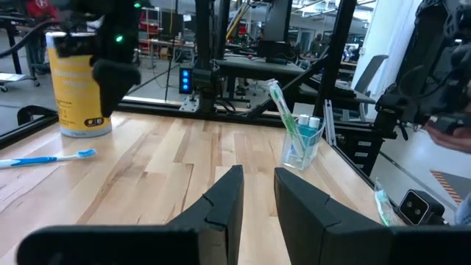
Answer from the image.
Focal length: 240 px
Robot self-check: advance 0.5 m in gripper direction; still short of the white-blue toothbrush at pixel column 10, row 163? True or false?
false
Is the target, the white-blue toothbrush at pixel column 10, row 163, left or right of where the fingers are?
left
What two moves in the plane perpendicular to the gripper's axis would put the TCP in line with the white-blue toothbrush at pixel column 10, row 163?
left by 0.361 m, then down by 0.110 m
